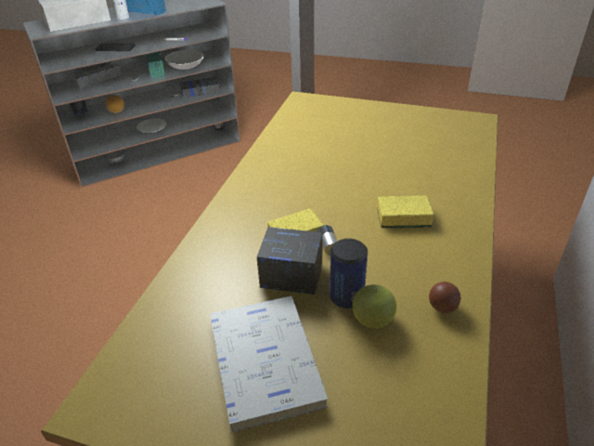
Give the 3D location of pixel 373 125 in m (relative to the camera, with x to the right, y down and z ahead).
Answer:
(0.223, -0.282, 1.514)

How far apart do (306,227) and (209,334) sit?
12.74 inches

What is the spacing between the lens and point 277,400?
0.80 metres

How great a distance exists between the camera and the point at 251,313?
36.75 inches

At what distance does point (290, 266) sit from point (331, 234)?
16.1 centimetres

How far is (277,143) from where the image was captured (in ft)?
4.75

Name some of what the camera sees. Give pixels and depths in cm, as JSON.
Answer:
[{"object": "battery", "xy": [328, 238], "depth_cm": 107.8}, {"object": "ball", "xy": [445, 296], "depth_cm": 92.0}, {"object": "book", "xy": [265, 364], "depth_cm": 84.7}, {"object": "sponge", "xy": [405, 212], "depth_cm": 113.3}]

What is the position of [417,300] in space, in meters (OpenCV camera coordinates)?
(0.227, 0.146, 0.980)

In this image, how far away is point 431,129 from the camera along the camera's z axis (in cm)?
148.8

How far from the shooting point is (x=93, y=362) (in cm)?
88.9

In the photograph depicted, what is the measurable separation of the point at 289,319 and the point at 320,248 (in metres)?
0.16

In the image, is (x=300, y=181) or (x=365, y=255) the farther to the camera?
(x=300, y=181)

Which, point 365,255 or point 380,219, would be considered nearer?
point 365,255

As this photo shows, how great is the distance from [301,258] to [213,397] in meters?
0.28

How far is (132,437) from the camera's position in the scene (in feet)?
2.56

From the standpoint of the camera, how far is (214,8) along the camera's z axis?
236.1cm

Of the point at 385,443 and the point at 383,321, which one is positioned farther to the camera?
the point at 383,321

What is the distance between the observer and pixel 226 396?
2.637 ft
